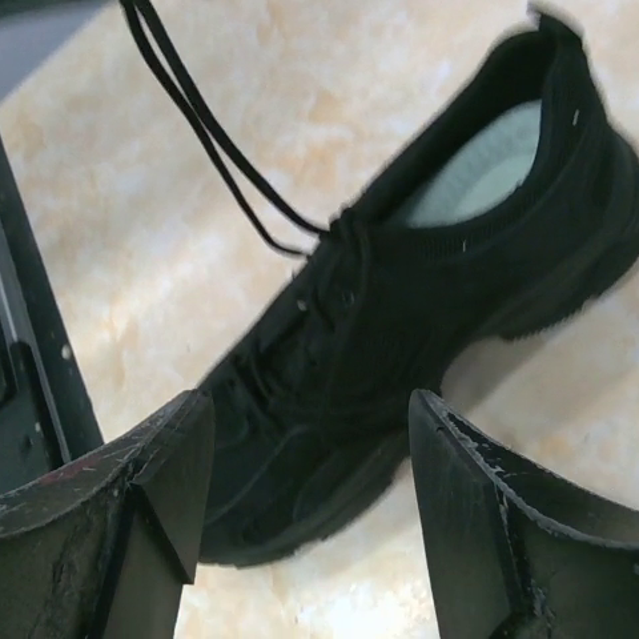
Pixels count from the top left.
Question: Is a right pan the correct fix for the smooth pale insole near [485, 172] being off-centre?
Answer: yes

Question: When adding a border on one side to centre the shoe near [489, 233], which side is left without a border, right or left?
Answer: left

